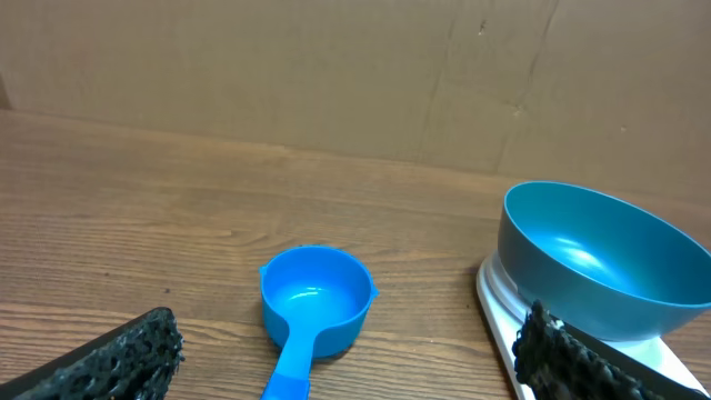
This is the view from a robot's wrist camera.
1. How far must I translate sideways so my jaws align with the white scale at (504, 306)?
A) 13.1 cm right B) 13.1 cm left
A
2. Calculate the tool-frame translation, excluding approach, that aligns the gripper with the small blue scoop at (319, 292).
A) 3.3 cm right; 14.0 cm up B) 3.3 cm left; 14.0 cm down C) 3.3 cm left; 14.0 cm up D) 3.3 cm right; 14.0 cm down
B
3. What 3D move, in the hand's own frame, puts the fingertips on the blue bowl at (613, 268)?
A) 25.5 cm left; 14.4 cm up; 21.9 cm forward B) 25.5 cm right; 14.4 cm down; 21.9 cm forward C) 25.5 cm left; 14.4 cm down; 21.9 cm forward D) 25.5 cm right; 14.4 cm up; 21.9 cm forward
B
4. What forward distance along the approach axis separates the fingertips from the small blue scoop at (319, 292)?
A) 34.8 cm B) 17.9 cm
B
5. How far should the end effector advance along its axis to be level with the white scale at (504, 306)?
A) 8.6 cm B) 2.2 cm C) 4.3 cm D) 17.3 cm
D
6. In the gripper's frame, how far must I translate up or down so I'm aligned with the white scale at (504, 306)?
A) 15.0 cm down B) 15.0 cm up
A
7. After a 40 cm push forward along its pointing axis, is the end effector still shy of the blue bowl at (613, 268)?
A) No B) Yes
A
